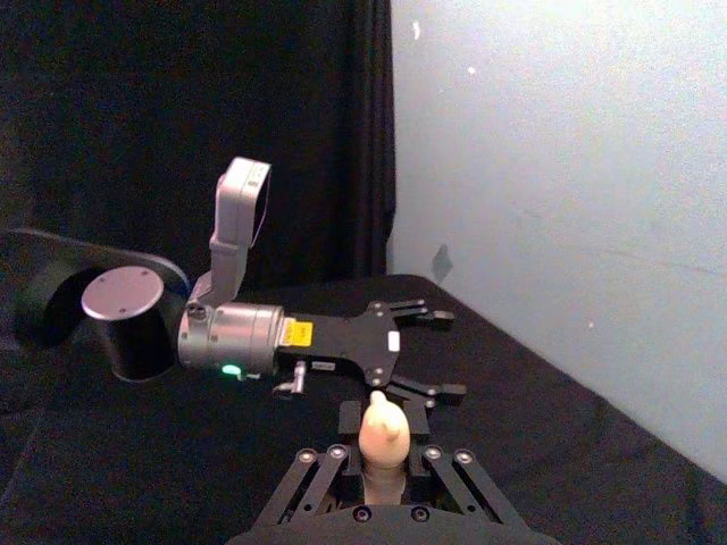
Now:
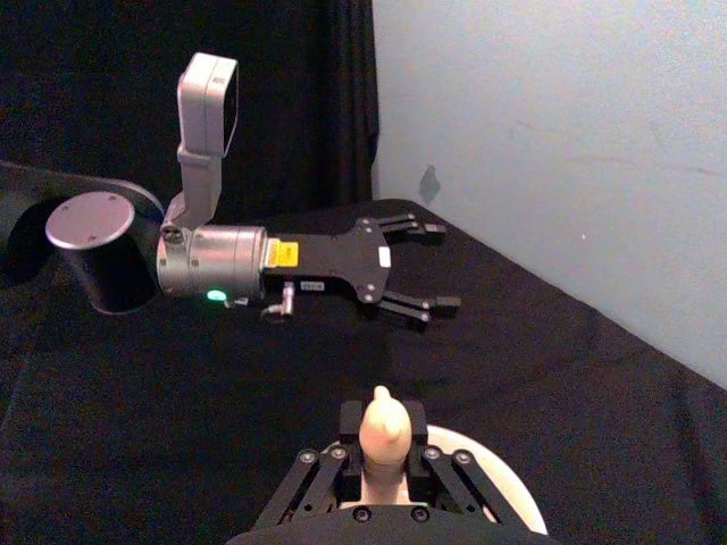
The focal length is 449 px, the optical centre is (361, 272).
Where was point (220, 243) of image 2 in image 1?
[240, 320]
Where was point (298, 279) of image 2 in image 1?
[310, 359]
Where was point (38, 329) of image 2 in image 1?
[54, 388]
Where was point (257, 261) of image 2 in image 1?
[272, 339]
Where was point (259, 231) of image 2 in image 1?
[277, 310]
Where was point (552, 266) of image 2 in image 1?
[561, 351]
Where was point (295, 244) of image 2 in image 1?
[310, 325]
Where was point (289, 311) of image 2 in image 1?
[299, 390]
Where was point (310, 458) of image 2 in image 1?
on the gripper
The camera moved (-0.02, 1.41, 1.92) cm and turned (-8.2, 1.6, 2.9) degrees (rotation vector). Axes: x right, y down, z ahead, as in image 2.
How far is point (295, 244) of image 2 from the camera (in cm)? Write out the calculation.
In image 1: (310, 325)
Lens distortion: small
Corrected for the turn = (310, 325) rotated by (8.2, -1.6, -2.9) degrees = (299, 263)
Disparity in y = 263 - 244 = 19 px
Pixels from centre = 263 - 272 = -9 px
Depth = (focal length * move down - pixels from centre * move ahead) / disparity = (449 * 1.41 - (-9) * 1.92) / 19 = (633.09 - (-17.28)) / 19 = 650.37 / 19 = 34.2 cm
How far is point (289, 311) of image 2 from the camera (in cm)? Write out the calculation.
In image 1: (299, 390)
Lens distortion: small
Corrected for the turn = (299, 390) rotated by (8.2, -1.6, -2.9) degrees = (292, 327)
Disparity in y = 327 - 311 = 16 px
Pixels from centre = 327 - 272 = 55 px
Depth = (focal length * move down - pixels from centre * move ahead) / disparity = (449 * 1.41 - 55 * 1.92) / 16 = (633.09 - 105.6) / 16 = 527.49 / 16 = 33.0 cm
